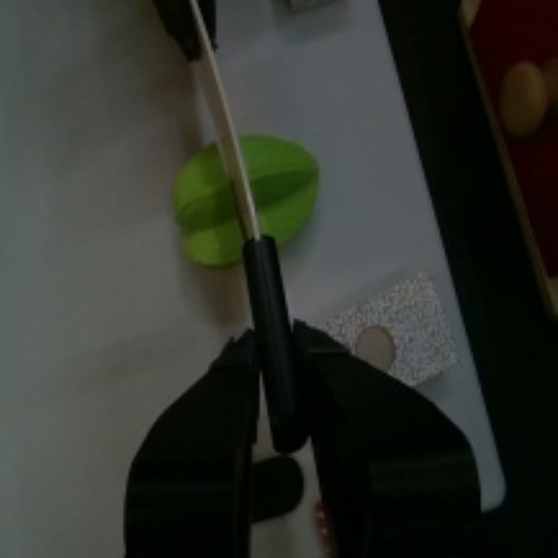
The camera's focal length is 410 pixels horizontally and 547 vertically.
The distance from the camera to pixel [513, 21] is 22.1 centimetres.
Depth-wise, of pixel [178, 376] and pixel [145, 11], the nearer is pixel [178, 376].
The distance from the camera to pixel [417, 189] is 23.5 centimetres.
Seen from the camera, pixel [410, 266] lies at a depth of 22.5 centimetres.
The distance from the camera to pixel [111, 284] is 23.4 centimetres.
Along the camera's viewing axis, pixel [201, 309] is 22.7 centimetres out.
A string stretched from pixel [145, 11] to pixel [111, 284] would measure 13.9 centimetres.
